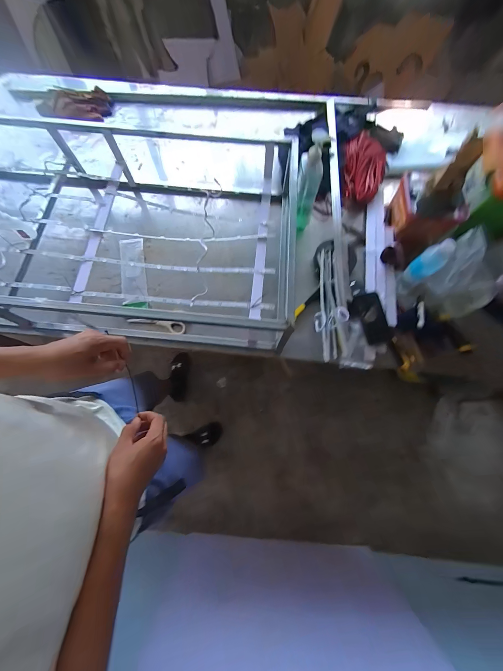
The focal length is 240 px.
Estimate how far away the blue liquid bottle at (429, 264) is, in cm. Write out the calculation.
Opposite edges: (406, 281), (455, 241)
True size: about 17.8 cm
Apparent size = sqrt((455 - 406)^2 + (281 - 241)^2) = 63 px
Distance from the camera = focal length * true size / apparent size = 240 * 17.8 / 63 = 67.8 cm
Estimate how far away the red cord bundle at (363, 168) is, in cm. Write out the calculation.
Opposite edges: (366, 130), (358, 206)
True size: about 28.8 cm
Apparent size = sqrt((366 - 358)^2 + (206 - 130)^2) = 76 px
Distance from the camera = focal length * true size / apparent size = 240 * 28.8 / 76 = 90.9 cm
